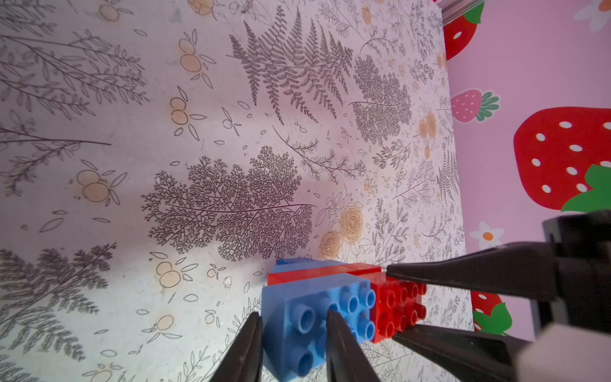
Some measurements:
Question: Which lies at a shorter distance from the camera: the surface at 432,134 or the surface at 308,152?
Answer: In the depth comparison of the surface at 432,134 and the surface at 308,152, the closer one is the surface at 308,152.

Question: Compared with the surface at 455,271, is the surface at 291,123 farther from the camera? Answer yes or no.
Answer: Yes

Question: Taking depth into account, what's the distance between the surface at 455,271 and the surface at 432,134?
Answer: The Euclidean distance from the surface at 455,271 to the surface at 432,134 measures 34.7 cm.

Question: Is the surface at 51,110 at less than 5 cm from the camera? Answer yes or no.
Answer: No

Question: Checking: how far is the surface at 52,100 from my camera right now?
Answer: Measured from the camera, the surface at 52,100 is 10.8 cm away.

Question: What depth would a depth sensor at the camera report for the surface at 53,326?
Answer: The surface at 53,326 has a depth from the camera of 10.4 cm.

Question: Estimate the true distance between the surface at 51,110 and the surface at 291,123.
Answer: The vector from the surface at 51,110 to the surface at 291,123 has a length of 15.1 cm.

